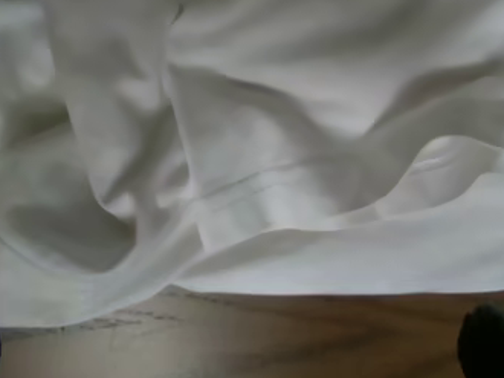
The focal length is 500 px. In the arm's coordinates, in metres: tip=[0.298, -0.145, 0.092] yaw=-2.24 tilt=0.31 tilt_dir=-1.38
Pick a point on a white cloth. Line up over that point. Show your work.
White cloth: pixel (208, 84)
Spot straight below the gripper: (176, 184)
Offset right in the picture ≈ 0.013 m
Offset up in the picture ≈ 0.038 m
Picture right, in the arm's axes = (cos(yaw), sin(yaw)) = (cos(-2.24), sin(-2.24)) = (-0.620, -0.784)
Picture up, in the arm's axes = (-sin(yaw), cos(yaw)) = (0.784, -0.620)
Move = offset right · picture right + offset up · picture up = 0.013 · (-0.620, -0.784) + 0.038 · (0.784, -0.620) = (0.022, -0.034) m
Goal = tip + move = (0.298, -0.145) + (0.022, -0.034) = (0.320, -0.179) m
Distance to move = √(0.022² + (-0.034)²) = 0.040 m
Already lined up (within 0.02 m)? 0.040 ≥ 0.02, so no
